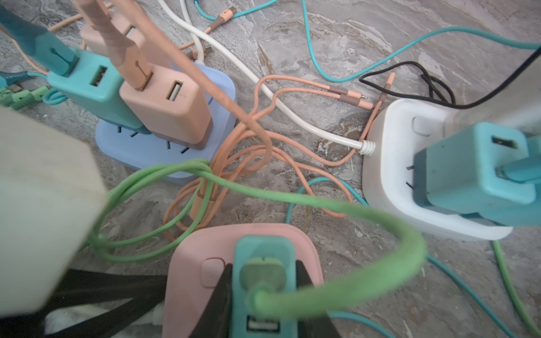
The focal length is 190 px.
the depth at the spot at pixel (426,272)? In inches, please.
~5.8 inches
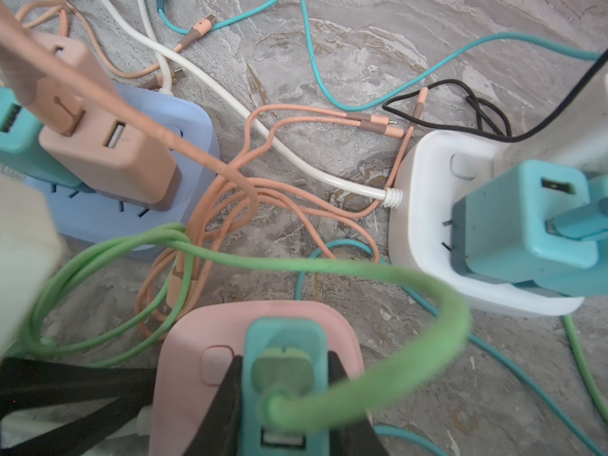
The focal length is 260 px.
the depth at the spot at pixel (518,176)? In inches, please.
~4.6 inches
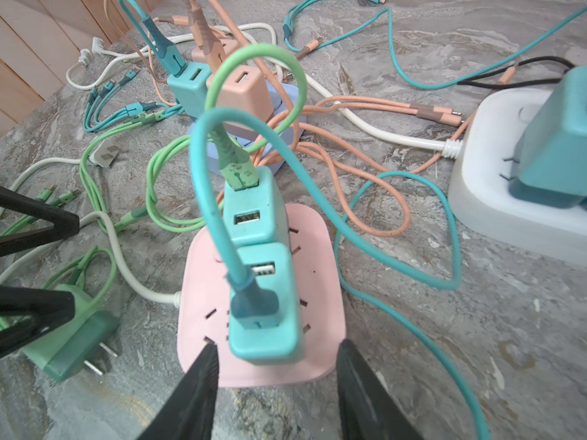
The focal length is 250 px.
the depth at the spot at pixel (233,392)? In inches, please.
~5.8 inches
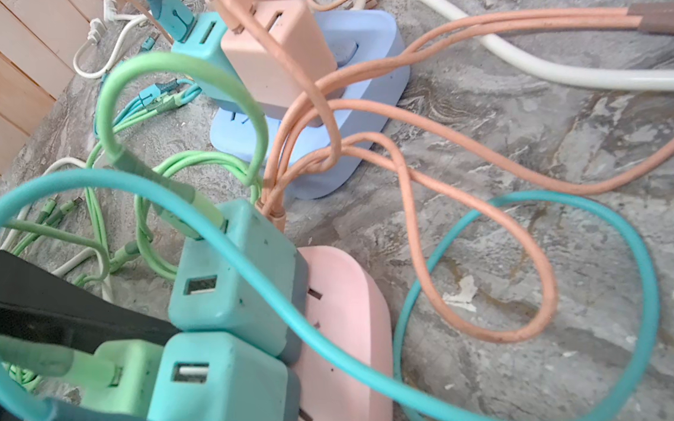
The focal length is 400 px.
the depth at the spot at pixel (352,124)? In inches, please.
~7.8 inches
